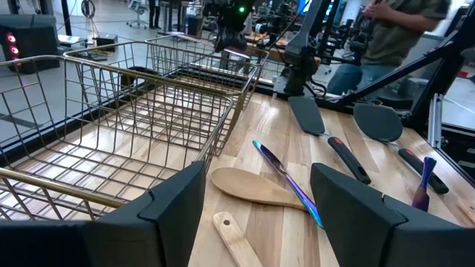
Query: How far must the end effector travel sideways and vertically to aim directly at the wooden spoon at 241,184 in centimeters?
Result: left: 0.7 cm / down: 13.3 cm
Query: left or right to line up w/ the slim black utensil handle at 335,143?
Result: right
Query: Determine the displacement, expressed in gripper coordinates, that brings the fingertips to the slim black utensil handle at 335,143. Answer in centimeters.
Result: right: 18.3 cm / down: 12.1 cm / forward: 35.1 cm
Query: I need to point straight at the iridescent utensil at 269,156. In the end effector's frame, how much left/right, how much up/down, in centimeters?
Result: right: 4.4 cm / down: 12.6 cm
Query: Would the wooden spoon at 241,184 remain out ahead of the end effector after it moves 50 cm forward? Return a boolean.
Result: false
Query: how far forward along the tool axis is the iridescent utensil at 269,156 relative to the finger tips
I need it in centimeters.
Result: roughly 30.1 cm
